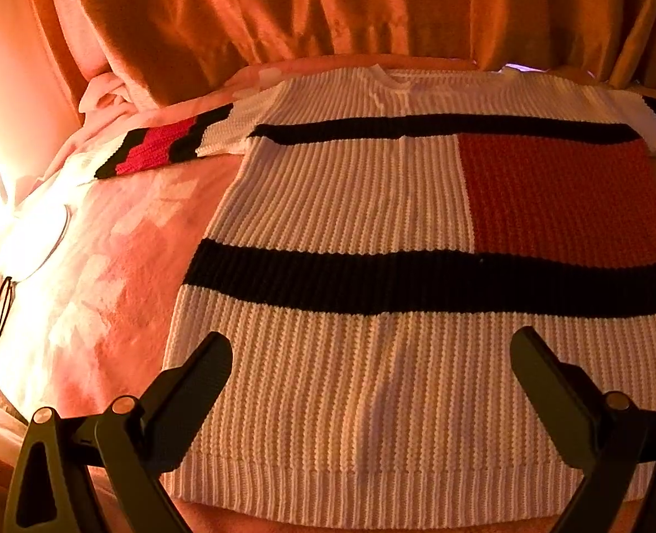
Checking: how far is the point at column 387, row 153 from the point at column 377, row 417, in cm? Digits only.
24
Checking: how far is the point at column 348, row 142 from the point at column 291, row 266, in cm? Digits only.
16
Checking: how far is the point at column 394, row 105 from the point at column 578, row 210, in cm? Digits only.
25
Compared with the point at column 394, row 105, is the point at column 387, row 153 farther from the camera? Return a boolean.
False
Find the depth of the point at column 578, row 210. In cm, please. Digits only.
23
